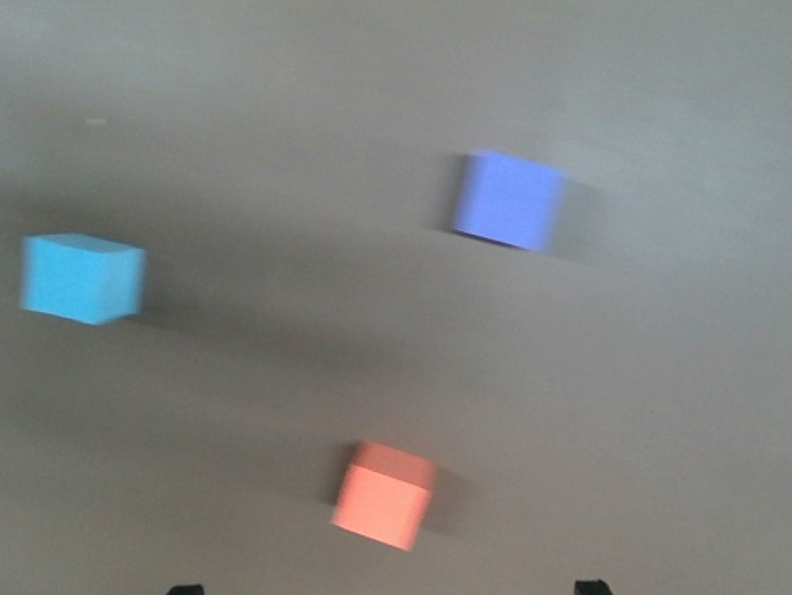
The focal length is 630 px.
**Question:** If a gradient fades the image to black at its bottom edge, which of the orange block at pixel (387, 485) or the sky-blue block at pixel (84, 278) would be dimmed more?
[a] the sky-blue block [b] the orange block
**Answer:** b

**Question:** Which side of the sky-blue block at pixel (84, 278) needs a block so the orange block at pixel (387, 485) can't slide sideways into it, left or right, from the camera's view?
[a] left [b] right
**Answer:** b

**Question:** Dragging the sky-blue block at pixel (84, 278) to the left in the image: toward the centre or away from the centre?
[a] away from the centre [b] toward the centre
**Answer:** a

